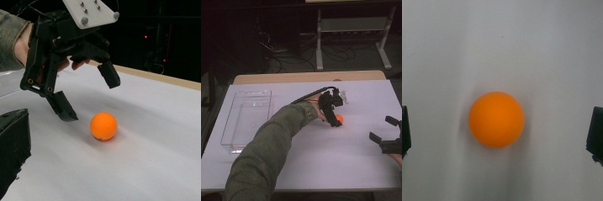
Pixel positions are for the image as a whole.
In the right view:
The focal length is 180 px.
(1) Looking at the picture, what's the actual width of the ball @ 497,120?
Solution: Approximately 4 cm
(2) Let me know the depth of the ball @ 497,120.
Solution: Approximately 12 cm
